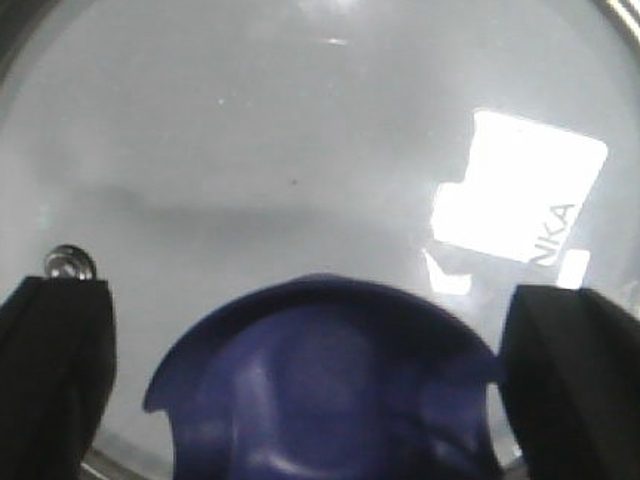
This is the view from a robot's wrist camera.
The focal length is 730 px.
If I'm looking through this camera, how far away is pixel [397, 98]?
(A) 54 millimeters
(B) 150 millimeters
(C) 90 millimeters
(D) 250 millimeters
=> B
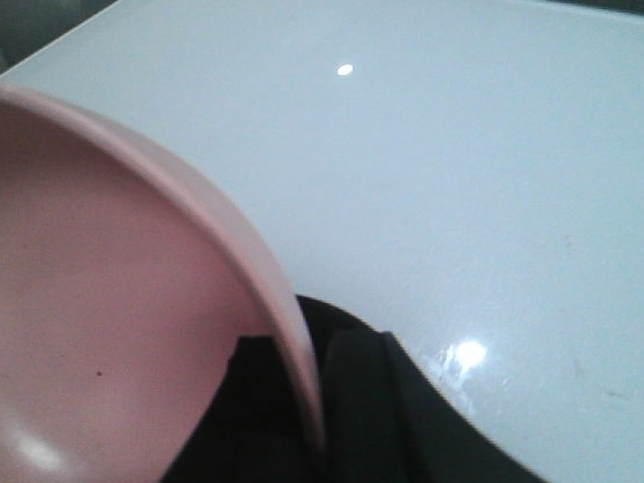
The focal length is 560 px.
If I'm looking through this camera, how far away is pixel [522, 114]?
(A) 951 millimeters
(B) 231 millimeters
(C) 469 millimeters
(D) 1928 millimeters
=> C
